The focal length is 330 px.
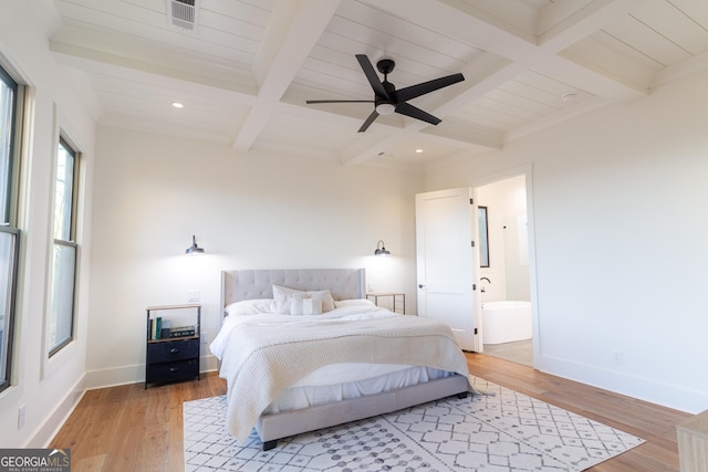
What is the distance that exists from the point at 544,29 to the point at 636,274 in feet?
8.11

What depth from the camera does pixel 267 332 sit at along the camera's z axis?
286 centimetres

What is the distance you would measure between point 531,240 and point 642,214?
1.16m

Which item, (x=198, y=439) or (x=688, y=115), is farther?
(x=688, y=115)

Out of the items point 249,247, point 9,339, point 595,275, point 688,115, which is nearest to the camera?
point 9,339

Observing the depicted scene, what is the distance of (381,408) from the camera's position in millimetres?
2705

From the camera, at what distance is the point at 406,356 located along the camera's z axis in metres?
2.85

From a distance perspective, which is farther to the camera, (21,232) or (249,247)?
(249,247)

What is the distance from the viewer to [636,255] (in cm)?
324

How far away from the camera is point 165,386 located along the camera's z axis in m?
3.61

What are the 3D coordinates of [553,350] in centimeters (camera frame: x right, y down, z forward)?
(233, 134, 391)

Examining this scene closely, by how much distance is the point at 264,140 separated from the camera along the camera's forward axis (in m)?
4.52

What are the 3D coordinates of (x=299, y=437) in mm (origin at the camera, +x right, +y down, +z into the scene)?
(-411, 1511, 2512)

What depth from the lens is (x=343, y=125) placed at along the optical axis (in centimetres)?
402

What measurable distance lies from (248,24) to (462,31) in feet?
4.84

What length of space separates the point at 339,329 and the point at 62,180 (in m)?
2.84

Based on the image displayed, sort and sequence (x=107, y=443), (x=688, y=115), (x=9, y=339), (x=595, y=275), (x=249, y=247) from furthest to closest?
1. (x=249, y=247)
2. (x=595, y=275)
3. (x=688, y=115)
4. (x=107, y=443)
5. (x=9, y=339)

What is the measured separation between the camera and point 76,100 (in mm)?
3064

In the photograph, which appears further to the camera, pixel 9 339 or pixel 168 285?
pixel 168 285

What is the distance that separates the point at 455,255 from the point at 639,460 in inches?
121

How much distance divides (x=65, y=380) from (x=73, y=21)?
288 cm

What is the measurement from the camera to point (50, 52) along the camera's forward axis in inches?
93.2

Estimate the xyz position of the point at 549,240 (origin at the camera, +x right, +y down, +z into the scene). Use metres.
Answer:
(2.34, 0.05, 4.00)
